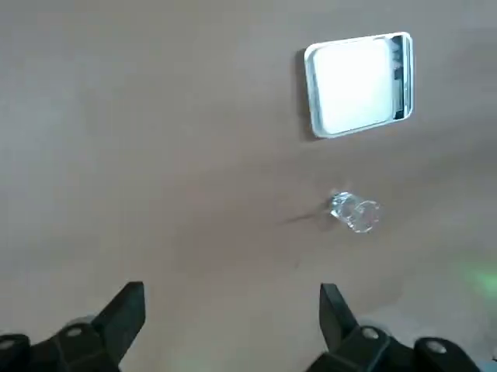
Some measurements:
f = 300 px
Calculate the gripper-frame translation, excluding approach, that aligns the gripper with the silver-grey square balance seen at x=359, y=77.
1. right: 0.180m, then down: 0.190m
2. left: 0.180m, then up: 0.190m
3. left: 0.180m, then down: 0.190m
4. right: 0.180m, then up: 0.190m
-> 4.
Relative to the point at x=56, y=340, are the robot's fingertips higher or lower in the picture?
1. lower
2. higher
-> 2.
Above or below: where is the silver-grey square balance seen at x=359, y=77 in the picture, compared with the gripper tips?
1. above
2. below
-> 1.
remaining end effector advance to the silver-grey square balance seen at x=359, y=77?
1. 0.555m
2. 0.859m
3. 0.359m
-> 3.
